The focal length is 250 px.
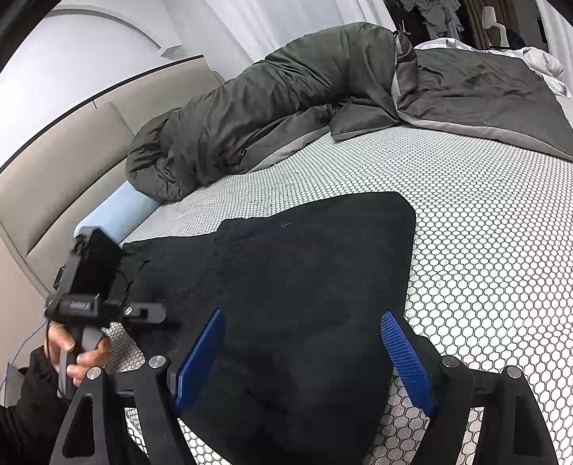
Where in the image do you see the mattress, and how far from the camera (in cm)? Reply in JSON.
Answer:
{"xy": [490, 253], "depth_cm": 17.6}

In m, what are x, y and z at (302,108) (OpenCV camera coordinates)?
(0.046, -0.397, 0.702)

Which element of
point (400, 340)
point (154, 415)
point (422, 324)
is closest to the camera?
point (154, 415)

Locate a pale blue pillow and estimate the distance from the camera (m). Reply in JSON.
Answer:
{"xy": [120, 210], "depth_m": 0.767}

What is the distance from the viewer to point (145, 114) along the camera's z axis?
1.218 metres

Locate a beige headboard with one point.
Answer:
(54, 182)

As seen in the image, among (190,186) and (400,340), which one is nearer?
(400,340)

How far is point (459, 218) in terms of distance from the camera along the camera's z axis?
226mm

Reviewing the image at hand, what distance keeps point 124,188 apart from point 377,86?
0.973 m

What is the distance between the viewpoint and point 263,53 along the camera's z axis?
1.426m

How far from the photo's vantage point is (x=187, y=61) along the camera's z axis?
1425 millimetres

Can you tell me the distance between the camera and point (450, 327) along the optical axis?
0.151m

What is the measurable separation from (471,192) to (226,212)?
461 mm

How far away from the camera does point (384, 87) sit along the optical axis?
1.804ft

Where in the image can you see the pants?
[292,277]

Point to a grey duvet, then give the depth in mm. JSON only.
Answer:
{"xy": [292, 94], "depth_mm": 666}

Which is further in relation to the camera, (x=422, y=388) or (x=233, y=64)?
(x=233, y=64)

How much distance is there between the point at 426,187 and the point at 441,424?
1.040 ft

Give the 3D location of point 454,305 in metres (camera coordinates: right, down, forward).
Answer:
(0.141, 0.060, 0.162)

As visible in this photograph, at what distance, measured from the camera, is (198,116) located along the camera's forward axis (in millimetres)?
659

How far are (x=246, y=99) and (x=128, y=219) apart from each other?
0.600 m

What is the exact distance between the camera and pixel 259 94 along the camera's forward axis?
0.644 meters
